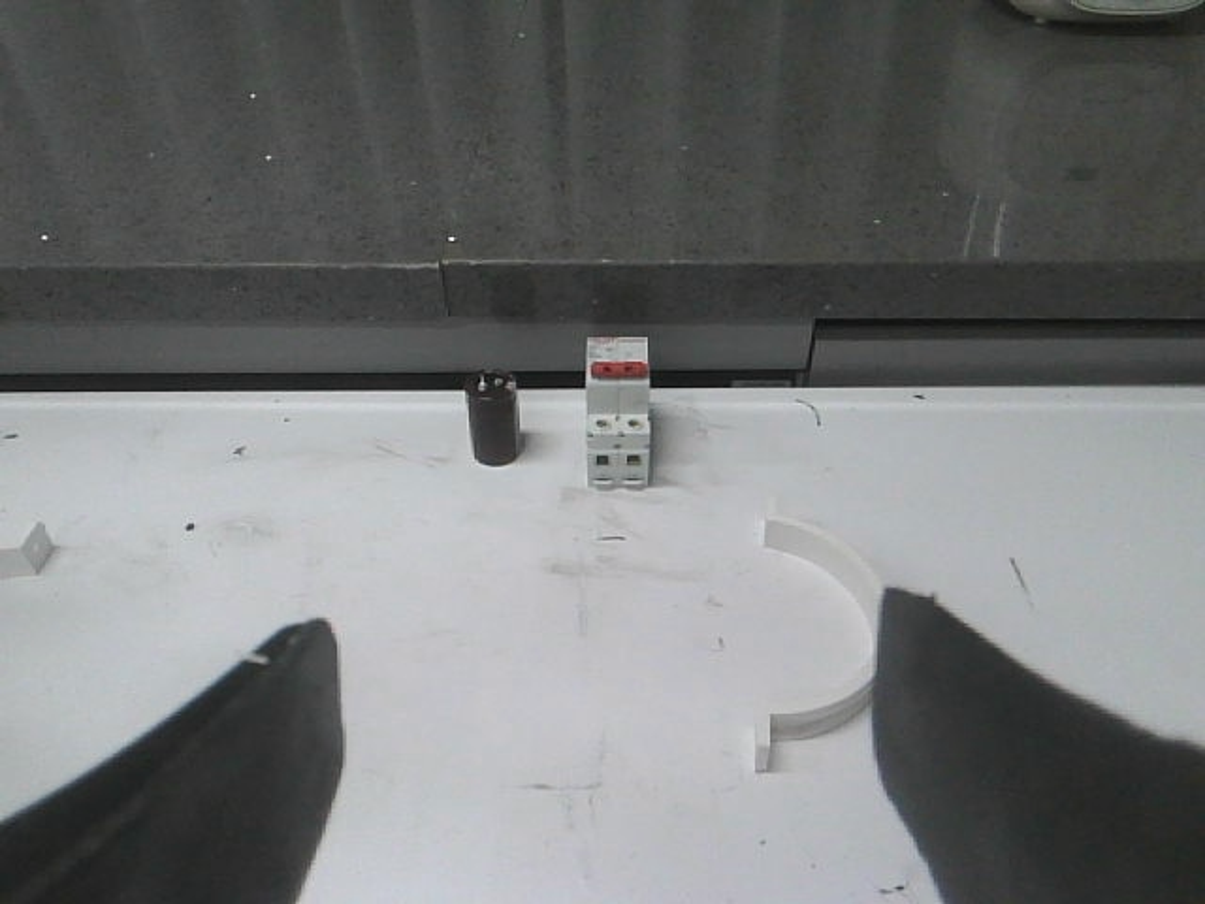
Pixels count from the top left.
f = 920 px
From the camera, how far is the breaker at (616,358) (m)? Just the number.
0.510

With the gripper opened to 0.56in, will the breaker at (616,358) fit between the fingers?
No

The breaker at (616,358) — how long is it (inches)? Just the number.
3.3

